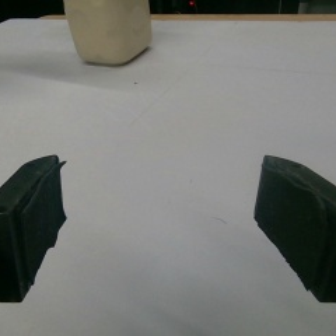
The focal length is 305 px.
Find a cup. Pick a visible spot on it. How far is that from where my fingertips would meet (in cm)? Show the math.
Where the fingertips would meet: pixel (159, 191), depth: about 11.2 cm
Cup: pixel (109, 30), depth: about 33.1 cm
Forward = object depth - fingertip depth = 33.1 - 11.2 = 21.9 cm
Right of the fingertips: about -3.6 cm
Down from the fingertips: about -16.0 cm
Distance = sqrt(forward^2 + right^2 + down^2) = sqrt(21.9^2 + (-3.6)^2 + (-16.0)^2) = 27.4 cm
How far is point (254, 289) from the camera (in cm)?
13.9
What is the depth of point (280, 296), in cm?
13.5
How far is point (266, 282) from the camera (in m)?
0.140
